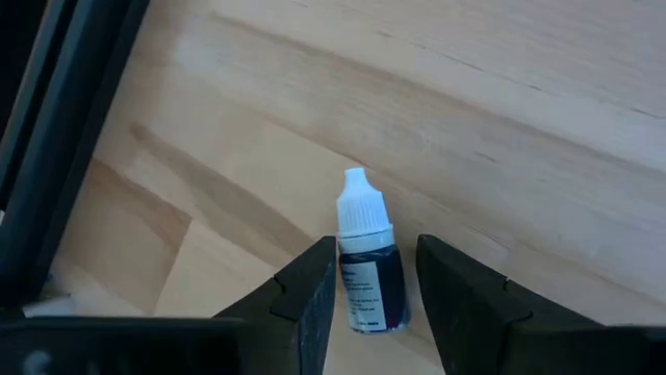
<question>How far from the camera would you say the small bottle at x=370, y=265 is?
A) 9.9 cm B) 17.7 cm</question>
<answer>A)</answer>
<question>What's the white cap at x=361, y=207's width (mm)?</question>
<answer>14 mm</answer>
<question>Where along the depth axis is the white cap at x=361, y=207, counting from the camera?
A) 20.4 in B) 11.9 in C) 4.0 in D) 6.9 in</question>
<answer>C)</answer>
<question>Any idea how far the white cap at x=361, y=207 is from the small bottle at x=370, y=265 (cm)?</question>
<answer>1.7 cm</answer>
